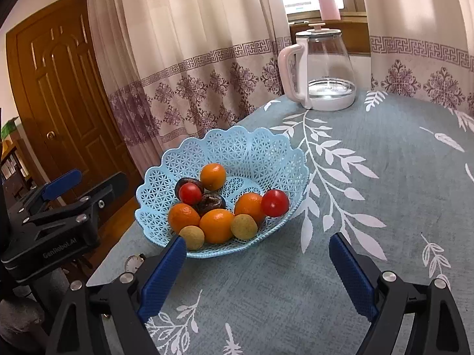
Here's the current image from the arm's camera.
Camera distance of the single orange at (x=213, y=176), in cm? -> 27.0cm.
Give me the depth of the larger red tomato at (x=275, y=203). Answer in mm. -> 202mm.
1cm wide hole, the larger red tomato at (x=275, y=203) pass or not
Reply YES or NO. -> NO.
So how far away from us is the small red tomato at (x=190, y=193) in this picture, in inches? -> 8.9in.
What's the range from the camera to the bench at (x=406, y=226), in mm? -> 180mm.
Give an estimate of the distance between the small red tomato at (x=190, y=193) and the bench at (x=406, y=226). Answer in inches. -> 10.1in.
